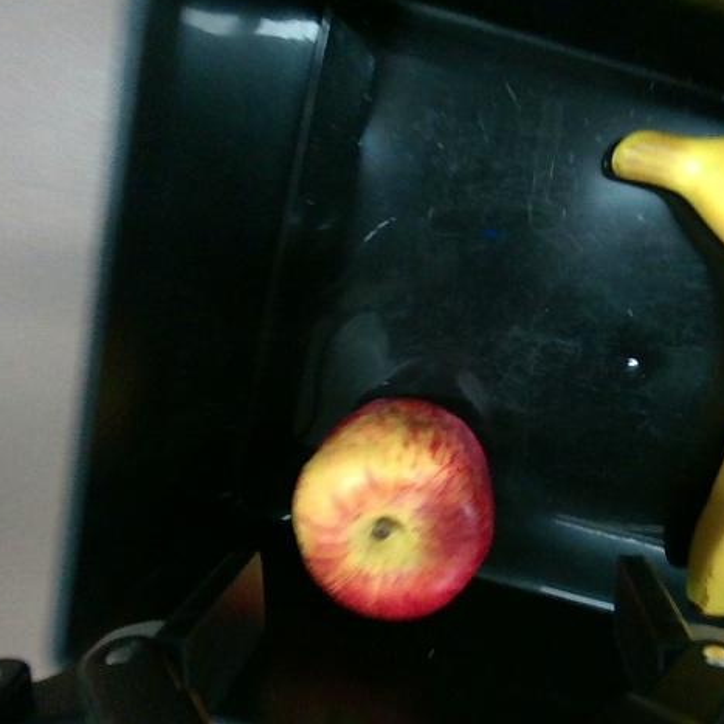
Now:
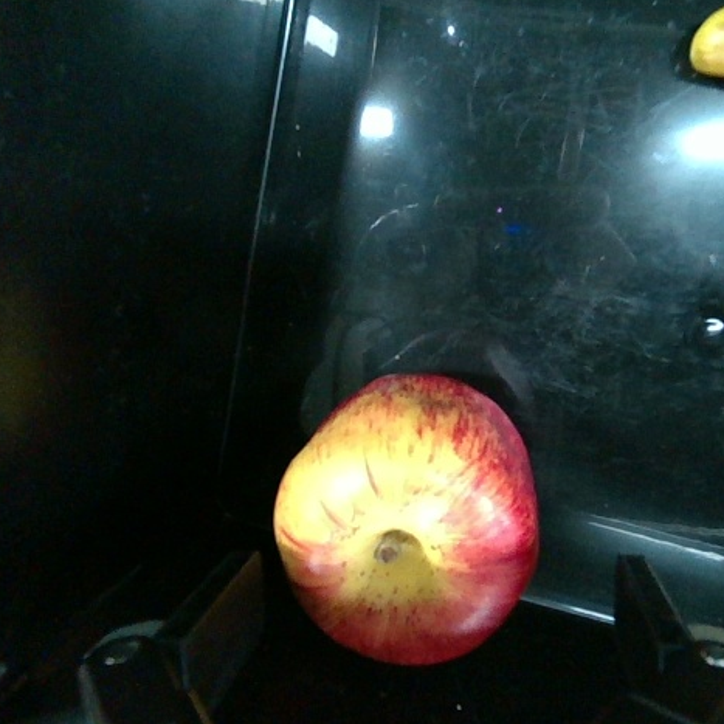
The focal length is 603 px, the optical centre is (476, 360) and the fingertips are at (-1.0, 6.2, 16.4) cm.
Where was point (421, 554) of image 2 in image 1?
[405, 534]
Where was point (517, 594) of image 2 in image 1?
[475, 564]
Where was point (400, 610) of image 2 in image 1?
[389, 576]
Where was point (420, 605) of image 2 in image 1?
[404, 572]
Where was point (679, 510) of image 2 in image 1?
[606, 506]
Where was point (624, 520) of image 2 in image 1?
[563, 513]
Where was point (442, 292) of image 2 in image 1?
[422, 330]
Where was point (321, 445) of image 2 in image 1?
[332, 454]
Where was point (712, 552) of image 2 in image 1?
[632, 539]
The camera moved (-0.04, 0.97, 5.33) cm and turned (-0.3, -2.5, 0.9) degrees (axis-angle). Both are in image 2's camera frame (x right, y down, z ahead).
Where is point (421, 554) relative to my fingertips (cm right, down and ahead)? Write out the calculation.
In image 1: (405, 534)
Lens distortion: small
Without the rotation = (405, 534) rotated by (0.3, 2.5, -0.9) degrees = (434, 531)
Shift in y = 531 - 554 = -23 px
Pixels from centre = 531 - 360 = 171 px
Depth = (focal length · move down - pixels from centre · move ahead) / shift = (603 · 0.97 - 171 · 5.33) / (-23) = (584.91 - 911.43) / (-23) = -326.52 / (-23) = 14.2 cm
Right of the camera = (x - centre x) · depth / focal length = (421 - 476) · 14.2 / 603 = -1.3 cm
Down from the camera = (y - centre y) · depth / focal length = (554 - 360) · 14.2 / 603 = 4.6 cm
From the fingertips = (right, down, depth) - fingertips = (-1.3, 4.6, 14.2) - (-1.0, 6.2, 16.4) = (-0.3, -1.6, -2.2) cm
Between the fingers? no
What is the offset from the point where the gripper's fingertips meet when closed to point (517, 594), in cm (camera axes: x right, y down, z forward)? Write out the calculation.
In image 1: (475, 564)
Lens distortion: small
Without the rotation = (475, 564) rotated by (0.3, 2.5, -0.9) degrees = (504, 560)
Shift in y = 560 - 594 = -34 px
Pixels from centre = 560 - 360 = 200 px
Depth = (focal length · move down - pixels from centre · move ahead) / shift = (603 · 0.97 - 200 · 5.33) / (-34) = (584.91 - 1066) / (-34) = -481.09 / (-34) = 14.1 cm
Right of the camera = (x - centre x) · depth / focal length = (517 - 476) · 14.1 / 603 = 1.0 cm
Down from the camera = (y - centre y) · depth / focal length = (594 - 360) · 14.1 / 603 = 5.5 cm
From the fingertips = (right, down, depth) - fingertips = (1.0, 5.5, 14.1) - (-1.0, 6.2, 16.4) = (2.0, -0.7, -2.3) cm
Between the fingers? maybe
